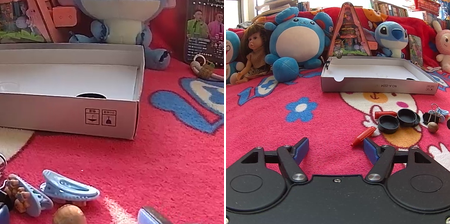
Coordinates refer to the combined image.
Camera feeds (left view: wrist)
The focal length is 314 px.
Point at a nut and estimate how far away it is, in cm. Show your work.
Location: (69, 222)
Endpoints: (52, 222), (87, 222)
Apparent span = 87 - 52 = 35 px
True span: about 1.9 cm
Depth = focal length * true span / apparent span = 314 * 1.9 / 35 = 17.0 cm
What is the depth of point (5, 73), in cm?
44.1
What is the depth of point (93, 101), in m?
0.256
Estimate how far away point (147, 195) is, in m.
0.204
